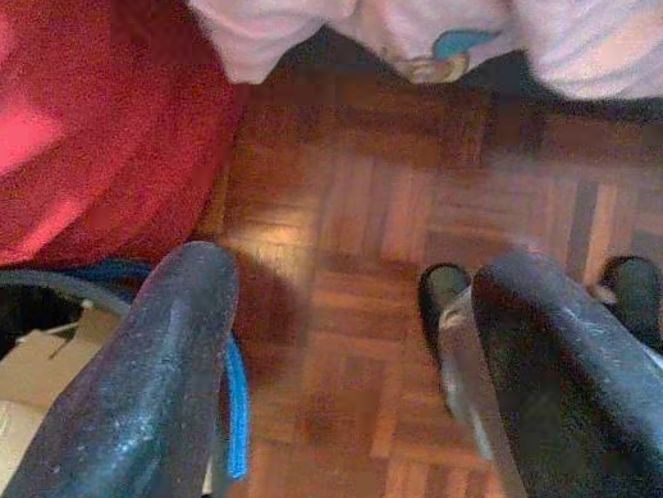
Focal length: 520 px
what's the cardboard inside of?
the cardboard is inside a round bin or basket with a grey rim.
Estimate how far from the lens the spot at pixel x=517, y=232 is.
62.7cm
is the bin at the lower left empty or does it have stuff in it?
it has stuff in it
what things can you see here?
i can see a wooden floor, a red cloth, some pale pink fabric, a bin with cardboard in it, something blue, dark shoes and two dark gripper fingers.
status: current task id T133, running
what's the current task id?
the current task id is T133.
